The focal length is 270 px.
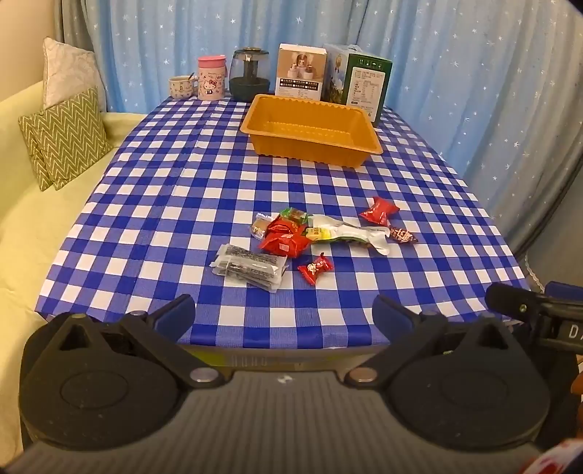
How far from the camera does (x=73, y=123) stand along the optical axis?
863mm

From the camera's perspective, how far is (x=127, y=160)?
1.577 feet

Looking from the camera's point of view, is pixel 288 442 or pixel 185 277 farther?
pixel 185 277

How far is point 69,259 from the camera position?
11.89 inches

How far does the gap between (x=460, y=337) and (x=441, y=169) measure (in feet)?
2.097

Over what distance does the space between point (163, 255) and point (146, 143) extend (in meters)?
0.335

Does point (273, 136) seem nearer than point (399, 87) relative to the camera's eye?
Yes

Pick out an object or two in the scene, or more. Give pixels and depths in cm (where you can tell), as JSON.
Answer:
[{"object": "checked tablecloth", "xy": [153, 204], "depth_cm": 40.0}, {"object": "empty orange tray", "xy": [368, 146]}, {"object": "snacks", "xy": [313, 237], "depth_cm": 36.6}]

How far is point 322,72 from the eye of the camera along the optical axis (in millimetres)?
658

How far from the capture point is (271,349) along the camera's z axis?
0.260 m

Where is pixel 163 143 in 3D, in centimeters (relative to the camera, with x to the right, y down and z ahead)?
(-26.5, -19.0, 53.3)

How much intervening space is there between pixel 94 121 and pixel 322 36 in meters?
1.052

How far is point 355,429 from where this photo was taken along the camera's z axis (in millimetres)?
42

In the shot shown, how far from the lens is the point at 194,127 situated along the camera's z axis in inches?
23.47

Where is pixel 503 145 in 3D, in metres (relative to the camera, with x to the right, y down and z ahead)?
(0.930, -0.361, 0.834)

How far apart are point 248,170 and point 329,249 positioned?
22.1 cm

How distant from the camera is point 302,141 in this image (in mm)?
478

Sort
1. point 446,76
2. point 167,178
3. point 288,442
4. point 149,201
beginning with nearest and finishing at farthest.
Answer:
point 288,442 < point 149,201 < point 167,178 < point 446,76
